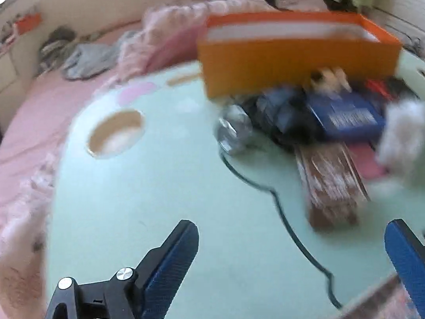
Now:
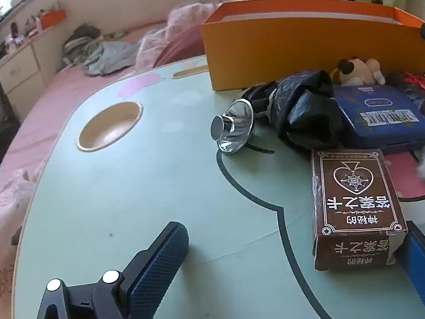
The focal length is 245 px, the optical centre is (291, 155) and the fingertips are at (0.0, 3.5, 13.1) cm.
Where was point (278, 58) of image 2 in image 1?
[262, 71]
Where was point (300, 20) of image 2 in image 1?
[281, 39]
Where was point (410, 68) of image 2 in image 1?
[371, 75]
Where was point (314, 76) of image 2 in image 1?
[297, 95]
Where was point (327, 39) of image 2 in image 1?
[301, 53]
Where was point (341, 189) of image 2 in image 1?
[321, 175]
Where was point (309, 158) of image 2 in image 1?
[293, 152]
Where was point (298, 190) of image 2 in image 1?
[287, 176]
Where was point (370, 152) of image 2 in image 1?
[339, 148]
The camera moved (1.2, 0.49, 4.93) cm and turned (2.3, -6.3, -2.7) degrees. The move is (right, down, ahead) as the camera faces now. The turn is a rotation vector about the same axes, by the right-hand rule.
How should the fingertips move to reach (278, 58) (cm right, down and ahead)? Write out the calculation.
Same point in image 1: (262, 71)
Lens distortion: small
With the camera's turn undone = (262, 71) rotated by (-2.3, 6.3, 2.7) degrees = (293, 82)
Parallax in y = 82 - 58 = 24 px
Pixels from centre = 82 - 155 = -73 px
Depth = (focal length · move down - pixels from centre · move ahead) / parallax = (245 · 0.49 - (-73) · 4.93) / 24 = (120.05 - (-359.89)) / 24 = 479.94 / 24 = 20.0 cm
Right of the camera ≈ -1.1 cm
Down from the camera ≈ -8.3 cm
Offset = (right, down, depth) - fingertips = (-1.1, -8.3, 20.0) - (0.0, 3.5, 13.1) = (-1.1, -11.8, 6.9) cm
Between the fingers? no
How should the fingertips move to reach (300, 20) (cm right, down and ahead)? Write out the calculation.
Same point in image 1: (281, 39)
Lens distortion: too large to triangulate
Estimated depth ≈ 18.1 cm
Right of the camera ≈ 0.7 cm
Down from the camera ≈ -11.1 cm
Offset = (right, down, depth) - fingertips = (0.7, -11.1, 18.1) - (0.0, 3.5, 13.1) = (0.7, -14.6, 5.0) cm
Between the fingers? no
